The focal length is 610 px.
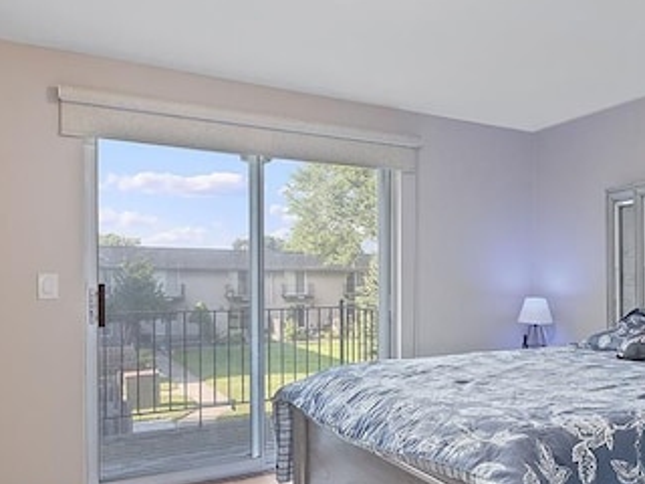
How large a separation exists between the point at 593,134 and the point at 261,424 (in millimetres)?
3052

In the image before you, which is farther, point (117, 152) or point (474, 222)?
point (474, 222)

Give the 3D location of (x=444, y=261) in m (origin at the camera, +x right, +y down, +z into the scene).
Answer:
(0.91, 0.15, 4.39)

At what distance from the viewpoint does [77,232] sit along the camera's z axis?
138 inches

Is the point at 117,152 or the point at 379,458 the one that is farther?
the point at 117,152

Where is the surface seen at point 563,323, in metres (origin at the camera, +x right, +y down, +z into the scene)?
(1.84, 0.62, 4.38)

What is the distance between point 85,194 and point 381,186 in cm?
186

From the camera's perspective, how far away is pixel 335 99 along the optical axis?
13.4 ft

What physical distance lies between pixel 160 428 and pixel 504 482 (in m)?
2.81

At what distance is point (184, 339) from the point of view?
3816 millimetres

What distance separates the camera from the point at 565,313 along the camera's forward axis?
4.35m

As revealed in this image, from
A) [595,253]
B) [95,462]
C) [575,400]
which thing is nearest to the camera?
[575,400]

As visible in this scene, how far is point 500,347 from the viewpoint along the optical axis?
4566 mm

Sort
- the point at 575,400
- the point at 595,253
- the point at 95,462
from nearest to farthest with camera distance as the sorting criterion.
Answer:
the point at 575,400 < the point at 95,462 < the point at 595,253

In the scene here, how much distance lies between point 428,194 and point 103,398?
2456mm

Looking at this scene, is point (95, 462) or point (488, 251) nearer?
point (95, 462)

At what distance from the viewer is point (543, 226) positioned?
4626mm

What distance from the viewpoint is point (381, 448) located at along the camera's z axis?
1.95 metres

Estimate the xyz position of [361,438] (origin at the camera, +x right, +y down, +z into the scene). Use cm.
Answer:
(14, 70, 210)

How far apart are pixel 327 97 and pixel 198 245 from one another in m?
1.25

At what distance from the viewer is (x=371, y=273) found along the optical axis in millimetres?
4276

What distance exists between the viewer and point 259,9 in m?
2.85

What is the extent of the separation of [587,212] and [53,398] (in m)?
3.57
